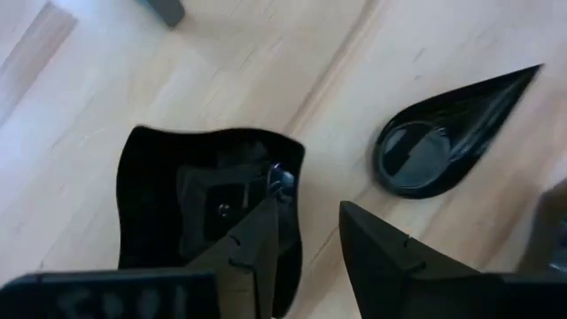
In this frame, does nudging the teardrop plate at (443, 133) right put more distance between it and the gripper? Yes.
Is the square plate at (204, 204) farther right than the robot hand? No.
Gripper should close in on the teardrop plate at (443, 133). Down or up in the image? Up.
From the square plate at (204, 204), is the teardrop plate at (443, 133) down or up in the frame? Up.
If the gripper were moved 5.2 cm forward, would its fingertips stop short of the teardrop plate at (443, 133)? Yes.
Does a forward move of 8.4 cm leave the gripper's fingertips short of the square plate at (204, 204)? No.
